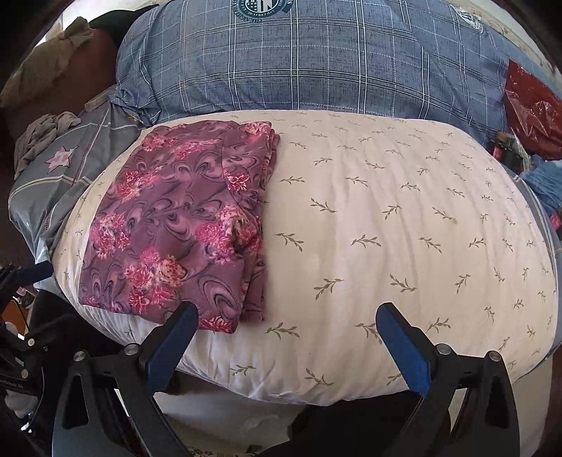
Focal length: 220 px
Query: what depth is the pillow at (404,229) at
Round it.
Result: 19 centimetres.
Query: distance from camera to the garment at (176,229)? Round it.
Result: 17 centimetres.
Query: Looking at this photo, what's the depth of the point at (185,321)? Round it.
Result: 9 centimetres.
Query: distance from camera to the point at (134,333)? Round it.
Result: 16 centimetres.
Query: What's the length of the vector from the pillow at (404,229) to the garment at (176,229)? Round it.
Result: 21 centimetres.
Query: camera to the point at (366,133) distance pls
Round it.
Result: 30 centimetres.
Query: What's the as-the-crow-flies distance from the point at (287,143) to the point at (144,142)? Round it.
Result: 21 centimetres.
